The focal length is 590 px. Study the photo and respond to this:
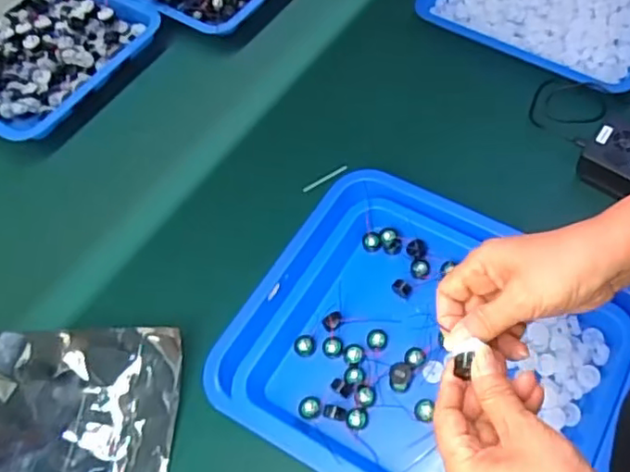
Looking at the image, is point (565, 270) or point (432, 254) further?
point (432, 254)

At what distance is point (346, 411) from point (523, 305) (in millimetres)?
284

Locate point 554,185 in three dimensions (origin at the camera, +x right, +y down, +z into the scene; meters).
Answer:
(0.295, -0.062, 0.681)

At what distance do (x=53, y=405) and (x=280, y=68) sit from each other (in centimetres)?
54.0

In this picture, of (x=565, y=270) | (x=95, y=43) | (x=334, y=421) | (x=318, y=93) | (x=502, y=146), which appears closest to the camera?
(x=565, y=270)

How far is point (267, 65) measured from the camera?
924 millimetres

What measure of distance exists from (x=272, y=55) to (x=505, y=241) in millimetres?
642

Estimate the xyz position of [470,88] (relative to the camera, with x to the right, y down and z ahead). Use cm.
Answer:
(21.1, -20.0, 76.3)

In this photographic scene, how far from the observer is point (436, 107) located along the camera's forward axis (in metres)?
0.77

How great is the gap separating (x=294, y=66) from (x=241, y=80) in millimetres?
85

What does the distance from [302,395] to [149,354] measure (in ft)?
0.53

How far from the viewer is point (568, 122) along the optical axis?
0.70m

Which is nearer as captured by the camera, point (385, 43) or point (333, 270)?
point (333, 270)

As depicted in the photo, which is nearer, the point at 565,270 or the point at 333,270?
the point at 565,270

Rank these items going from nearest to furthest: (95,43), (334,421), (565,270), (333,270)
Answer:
(565,270) → (334,421) → (333,270) → (95,43)

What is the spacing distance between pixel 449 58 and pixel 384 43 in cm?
9.2

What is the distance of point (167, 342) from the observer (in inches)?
25.46

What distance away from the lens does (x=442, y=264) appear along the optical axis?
0.64 metres

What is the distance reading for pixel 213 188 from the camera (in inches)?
31.77

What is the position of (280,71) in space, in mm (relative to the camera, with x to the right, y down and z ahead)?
(-43, -255, 930)

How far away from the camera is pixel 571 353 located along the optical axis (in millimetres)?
555

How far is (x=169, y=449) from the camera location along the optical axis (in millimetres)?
626

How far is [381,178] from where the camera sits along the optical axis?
2.248ft
